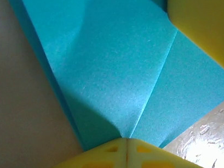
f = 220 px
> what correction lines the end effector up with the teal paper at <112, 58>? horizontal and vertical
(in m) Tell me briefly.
0.005m left and 0.042m up, then it's aligned.
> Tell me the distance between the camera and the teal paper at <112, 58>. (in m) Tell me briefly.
Looks like 0.076m.
